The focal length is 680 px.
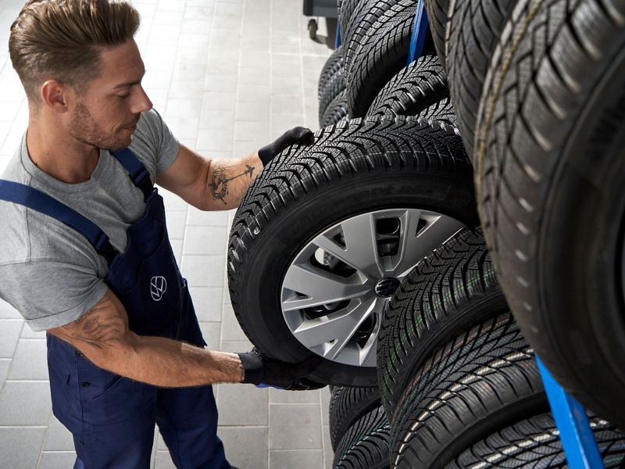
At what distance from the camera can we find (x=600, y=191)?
73cm

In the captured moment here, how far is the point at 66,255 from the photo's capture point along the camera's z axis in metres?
1.74

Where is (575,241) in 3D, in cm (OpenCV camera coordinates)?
(29, 1, 76)

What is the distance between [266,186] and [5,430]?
194 cm

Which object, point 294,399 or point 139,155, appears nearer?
point 139,155

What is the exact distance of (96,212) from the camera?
1.87 meters

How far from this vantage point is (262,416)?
10.2ft

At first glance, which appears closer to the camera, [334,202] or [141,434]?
[334,202]

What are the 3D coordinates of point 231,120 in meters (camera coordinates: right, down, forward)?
(-0.60, -0.84, 5.05)

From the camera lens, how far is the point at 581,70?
70 centimetres

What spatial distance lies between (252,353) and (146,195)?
1.89 feet

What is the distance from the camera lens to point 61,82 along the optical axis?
1.64 metres

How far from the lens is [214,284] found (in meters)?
3.74

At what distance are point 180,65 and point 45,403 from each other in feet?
11.2

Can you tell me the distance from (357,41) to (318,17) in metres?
4.24

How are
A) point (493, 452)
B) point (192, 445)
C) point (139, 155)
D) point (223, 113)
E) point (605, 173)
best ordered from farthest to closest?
point (223, 113) → point (192, 445) → point (139, 155) → point (493, 452) → point (605, 173)

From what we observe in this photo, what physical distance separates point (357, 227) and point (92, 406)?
101 cm

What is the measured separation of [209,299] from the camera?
12.0ft

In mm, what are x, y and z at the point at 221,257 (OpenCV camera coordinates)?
(-520, 132, 3904)

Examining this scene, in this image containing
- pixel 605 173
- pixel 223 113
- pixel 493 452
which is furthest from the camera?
pixel 223 113

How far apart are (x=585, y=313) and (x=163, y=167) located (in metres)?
1.68

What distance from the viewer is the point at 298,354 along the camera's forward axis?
82.7 inches

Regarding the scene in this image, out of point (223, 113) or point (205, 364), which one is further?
point (223, 113)
